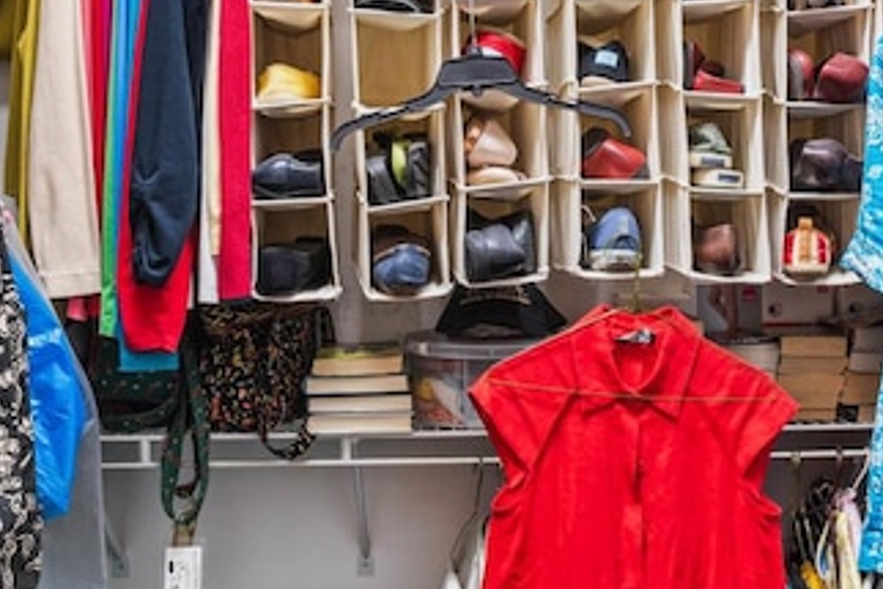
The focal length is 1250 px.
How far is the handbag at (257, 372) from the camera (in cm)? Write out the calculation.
Edges: (277, 307), (277, 459)
Physical span ≈ 27.5 cm
Span in the image = 459 - 307 = 152 px
Distance from the camera = focal length · physical span / span in the image = 1250 · 27.5 / 152 = 226.2 cm
